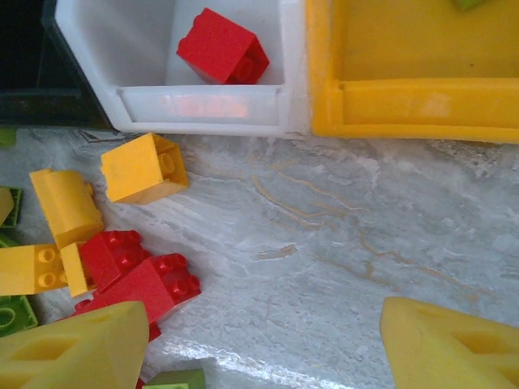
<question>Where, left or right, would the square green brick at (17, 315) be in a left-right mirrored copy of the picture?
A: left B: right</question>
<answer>B</answer>
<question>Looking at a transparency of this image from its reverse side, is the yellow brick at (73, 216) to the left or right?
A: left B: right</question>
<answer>B</answer>
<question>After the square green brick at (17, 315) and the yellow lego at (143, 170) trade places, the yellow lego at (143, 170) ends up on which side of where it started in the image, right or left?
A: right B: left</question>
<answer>B</answer>
